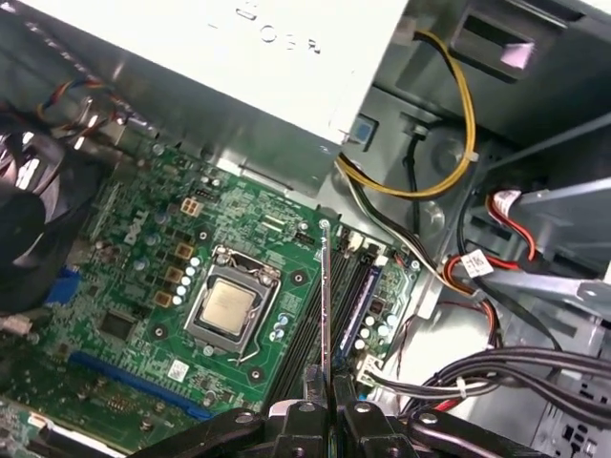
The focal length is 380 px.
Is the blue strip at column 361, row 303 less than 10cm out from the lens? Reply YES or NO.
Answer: NO
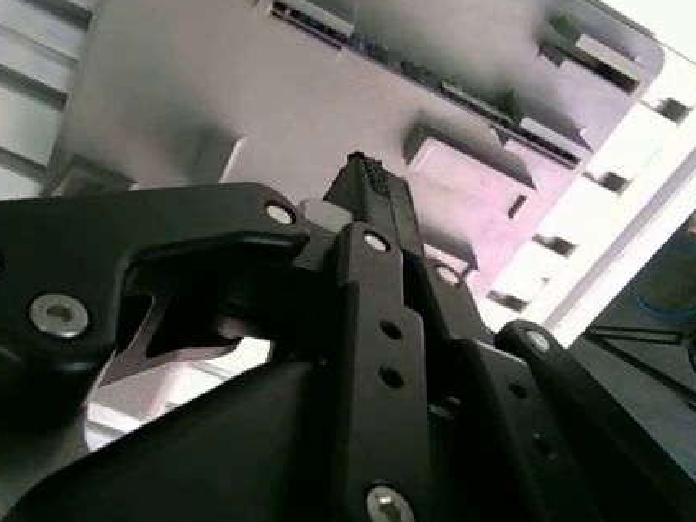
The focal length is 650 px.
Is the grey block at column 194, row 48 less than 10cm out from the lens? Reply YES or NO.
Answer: NO
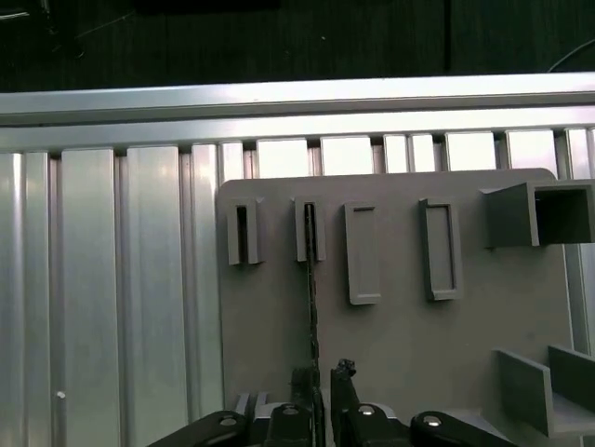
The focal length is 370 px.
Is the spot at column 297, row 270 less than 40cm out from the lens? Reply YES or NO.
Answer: YES
